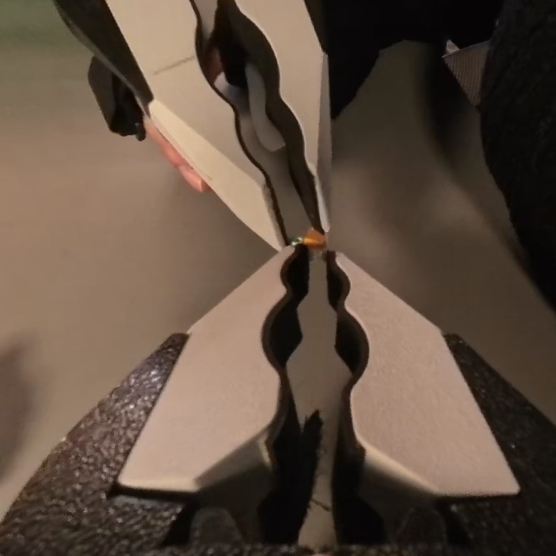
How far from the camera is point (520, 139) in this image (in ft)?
0.59

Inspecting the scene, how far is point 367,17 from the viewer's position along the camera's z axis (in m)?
0.27

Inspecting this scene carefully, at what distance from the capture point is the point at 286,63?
0.15 meters

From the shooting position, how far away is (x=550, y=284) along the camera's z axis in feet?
0.61

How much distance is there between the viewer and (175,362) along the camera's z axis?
8.9 centimetres

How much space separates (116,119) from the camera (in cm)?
16.7

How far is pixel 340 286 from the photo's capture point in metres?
0.12

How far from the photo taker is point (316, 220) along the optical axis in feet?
0.50

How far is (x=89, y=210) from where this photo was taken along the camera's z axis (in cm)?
22.5
